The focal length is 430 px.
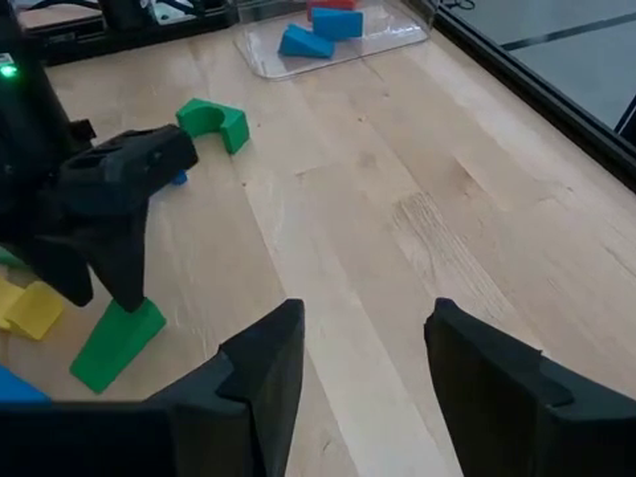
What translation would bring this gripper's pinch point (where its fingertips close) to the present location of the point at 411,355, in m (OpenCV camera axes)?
(0.046, 0.056, 0.163)

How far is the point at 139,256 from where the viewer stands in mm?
248

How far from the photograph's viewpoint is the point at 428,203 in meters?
0.353

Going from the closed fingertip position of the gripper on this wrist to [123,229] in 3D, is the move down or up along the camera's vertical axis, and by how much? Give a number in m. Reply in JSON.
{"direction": "up", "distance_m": 0.024}

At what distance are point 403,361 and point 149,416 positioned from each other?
0.828ft

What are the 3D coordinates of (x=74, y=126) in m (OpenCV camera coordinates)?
(-0.126, -0.058, 0.225)

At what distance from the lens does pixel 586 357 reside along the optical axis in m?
0.263

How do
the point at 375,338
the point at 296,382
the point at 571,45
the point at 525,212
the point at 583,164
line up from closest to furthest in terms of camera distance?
the point at 296,382
the point at 375,338
the point at 525,212
the point at 583,164
the point at 571,45

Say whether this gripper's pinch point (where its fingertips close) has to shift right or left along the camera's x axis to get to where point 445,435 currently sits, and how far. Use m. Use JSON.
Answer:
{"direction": "right", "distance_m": 0.059}

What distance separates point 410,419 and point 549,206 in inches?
8.33

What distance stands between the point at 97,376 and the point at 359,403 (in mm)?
163

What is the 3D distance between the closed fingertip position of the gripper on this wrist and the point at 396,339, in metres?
0.181

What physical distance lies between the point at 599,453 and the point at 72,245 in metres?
0.225

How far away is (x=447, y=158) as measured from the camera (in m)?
0.387

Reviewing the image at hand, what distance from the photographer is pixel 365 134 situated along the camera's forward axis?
0.415 metres

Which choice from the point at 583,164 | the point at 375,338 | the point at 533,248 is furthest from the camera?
the point at 583,164

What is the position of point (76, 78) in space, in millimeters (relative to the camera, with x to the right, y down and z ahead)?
(-286, -189, 514)

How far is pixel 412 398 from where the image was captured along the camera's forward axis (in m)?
0.255

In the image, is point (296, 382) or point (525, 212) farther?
point (525, 212)

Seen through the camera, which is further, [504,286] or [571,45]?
[571,45]

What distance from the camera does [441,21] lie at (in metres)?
0.529

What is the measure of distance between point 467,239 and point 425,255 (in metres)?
0.036

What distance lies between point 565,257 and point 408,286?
12.0cm

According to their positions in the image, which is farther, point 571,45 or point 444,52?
point 571,45

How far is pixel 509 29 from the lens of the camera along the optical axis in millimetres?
2231

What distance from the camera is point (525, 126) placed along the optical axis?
1.342 ft

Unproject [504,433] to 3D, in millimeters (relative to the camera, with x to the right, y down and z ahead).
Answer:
(30, 32, 68)
